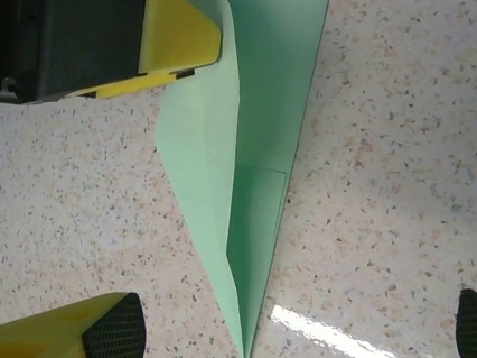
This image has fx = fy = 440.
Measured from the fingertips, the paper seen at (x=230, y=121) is 13.1 centimeters away.
